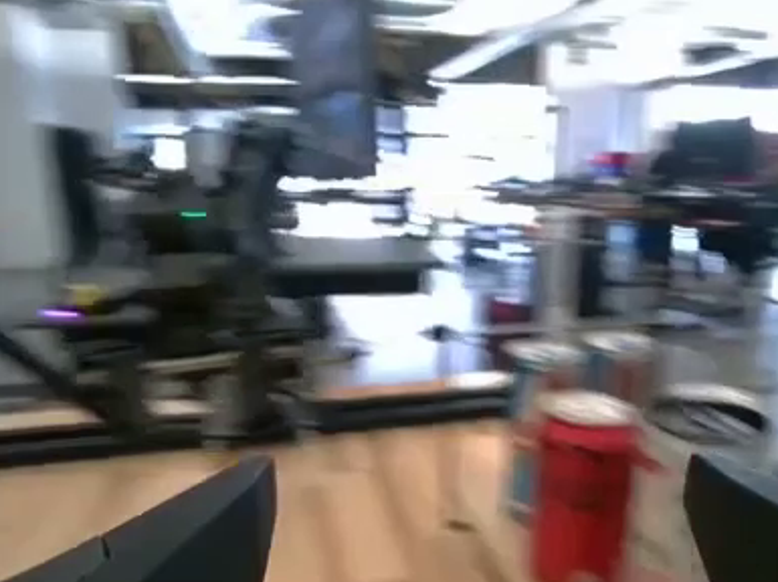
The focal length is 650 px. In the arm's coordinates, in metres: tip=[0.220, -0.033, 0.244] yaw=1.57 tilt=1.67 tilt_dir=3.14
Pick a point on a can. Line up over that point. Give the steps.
Can: at (587, 449)
Going straight down, the gripper lands: below the picture
Offset right in the picture ≈ 0.084 m
Offset up in the picture ≈ 0.251 m
Picture right, in the arm's axes = (cos(yaw), sin(yaw)) = (cos(1.57), sin(1.57)) = (0.001, 1.000)
Picture up, in the arm's axes = (-sin(yaw), cos(yaw)) = (-1.000, 0.001)
Move = offset right × picture right + offset up × picture up = 0.084 × (0.001, 1.000) + 0.251 × (-1.000, 0.001) = (-0.251, 0.084) m
Goal = tip + move = (0.220, -0.033) + (-0.251, 0.084) = (-0.031, 0.051) m
Length of the move = √((-0.251)² + 0.084²) = 0.265 m
Lined up before moving (within 0.02 m)? 0.265 ≥ 0.02, so no
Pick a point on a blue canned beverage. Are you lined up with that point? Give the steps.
Blue canned beverage: at (619, 370)
Going straight down, the gripper lands: below the picture
Offset right in the picture ≈ 0.137 m
Offset up in the picture ≈ 0.375 m
Picture right, in the arm's axes = (cos(yaw), sin(yaw)) = (cos(1.57), sin(1.57)) = (0.001, 1.000)
Picture up, in the arm's axes = (-sin(yaw), cos(yaw)) = (-1.000, 0.001)
Move = offset right × picture right + offset up × picture up = 0.137 × (0.001, 1.000) + 0.375 × (-1.000, 0.001) = (-0.375, 0.137) m
Goal = tip + move = (0.220, -0.033) + (-0.375, 0.137) = (-0.155, 0.104) m
Length of the move = √((-0.375)² + 0.137²) = 0.399 m
Lined up (within 0.02 m)? 0.399 ≥ 0.02, so no
